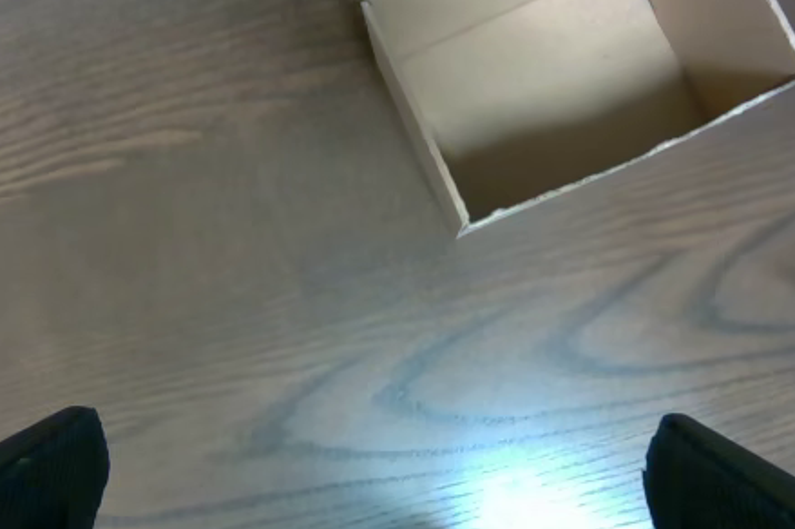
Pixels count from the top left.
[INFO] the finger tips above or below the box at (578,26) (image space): below
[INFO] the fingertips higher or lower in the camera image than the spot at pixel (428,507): higher
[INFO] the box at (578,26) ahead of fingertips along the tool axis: 35.4 centimeters
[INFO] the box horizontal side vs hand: right
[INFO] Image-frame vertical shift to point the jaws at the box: up
